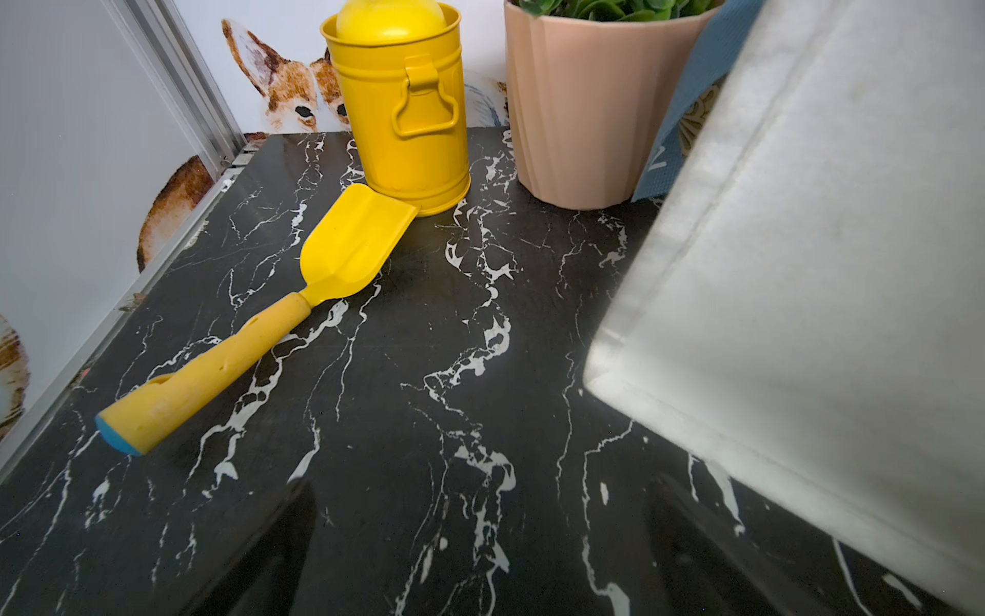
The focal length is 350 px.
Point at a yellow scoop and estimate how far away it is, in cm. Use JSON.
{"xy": [354, 238], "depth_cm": 23.8}
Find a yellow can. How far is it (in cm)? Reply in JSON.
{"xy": [401, 82], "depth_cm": 20.8}
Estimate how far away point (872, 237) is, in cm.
8.4
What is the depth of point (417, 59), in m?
0.204
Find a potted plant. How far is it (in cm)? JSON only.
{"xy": [596, 56], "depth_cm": 18.2}
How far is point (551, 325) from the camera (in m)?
0.210
